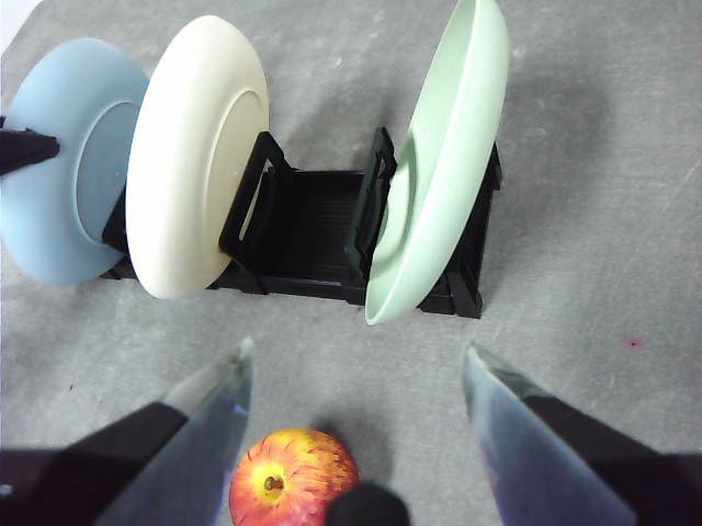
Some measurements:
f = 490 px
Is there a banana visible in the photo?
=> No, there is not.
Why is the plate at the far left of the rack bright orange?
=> The plate at the far left of the rack is light blue, not bright orange.
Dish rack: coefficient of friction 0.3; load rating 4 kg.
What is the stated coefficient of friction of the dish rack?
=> 0.3
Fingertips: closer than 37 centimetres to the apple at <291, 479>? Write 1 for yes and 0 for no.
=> 1
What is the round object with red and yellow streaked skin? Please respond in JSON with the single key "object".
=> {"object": "apple"}
